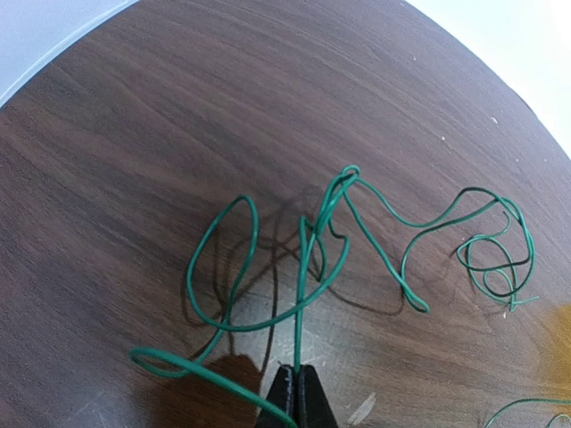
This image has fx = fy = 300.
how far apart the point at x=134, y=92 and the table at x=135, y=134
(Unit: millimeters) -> about 31mm
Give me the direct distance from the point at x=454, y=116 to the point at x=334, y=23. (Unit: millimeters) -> about 146mm
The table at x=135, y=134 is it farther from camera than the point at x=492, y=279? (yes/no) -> no
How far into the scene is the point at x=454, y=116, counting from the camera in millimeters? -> about 252mm
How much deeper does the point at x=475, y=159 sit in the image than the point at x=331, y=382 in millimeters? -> about 112mm
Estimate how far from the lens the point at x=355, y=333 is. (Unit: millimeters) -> about 140mm
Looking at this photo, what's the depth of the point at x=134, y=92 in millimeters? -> about 145mm
